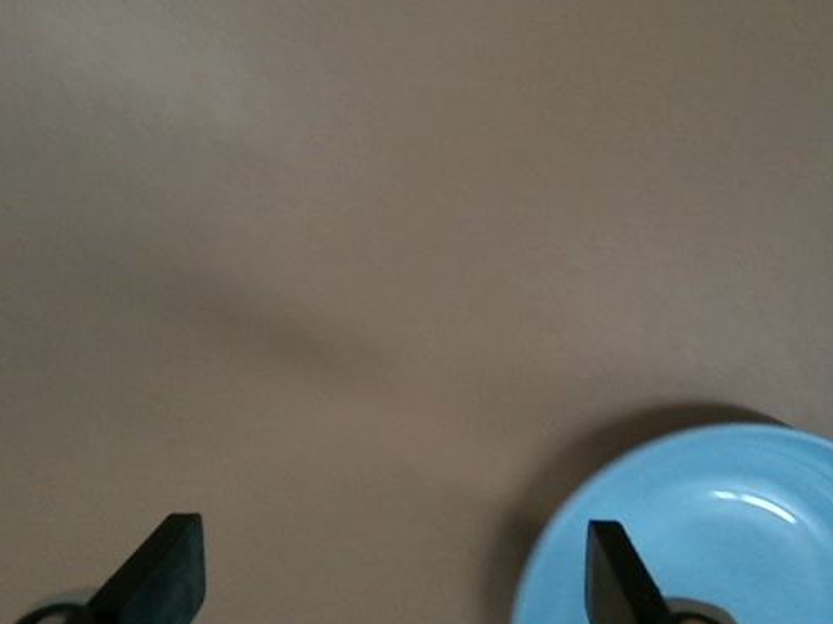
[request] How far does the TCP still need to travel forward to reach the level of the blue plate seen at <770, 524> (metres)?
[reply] 0.133 m
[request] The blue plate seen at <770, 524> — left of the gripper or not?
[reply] No
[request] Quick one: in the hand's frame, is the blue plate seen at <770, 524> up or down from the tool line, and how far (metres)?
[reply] Down by 0.053 m
